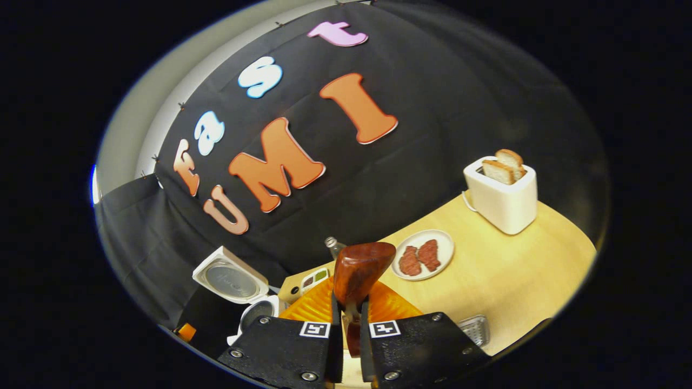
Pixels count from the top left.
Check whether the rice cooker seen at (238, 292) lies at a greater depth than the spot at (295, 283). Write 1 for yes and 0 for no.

0

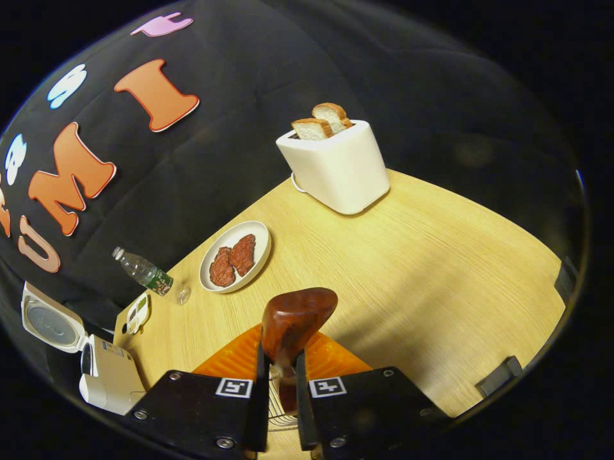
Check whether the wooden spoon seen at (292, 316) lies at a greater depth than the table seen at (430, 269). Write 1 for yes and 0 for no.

0

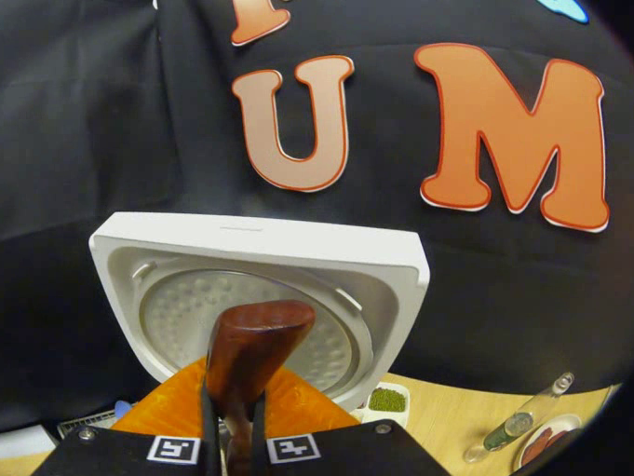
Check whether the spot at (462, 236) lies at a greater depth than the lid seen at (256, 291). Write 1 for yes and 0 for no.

1

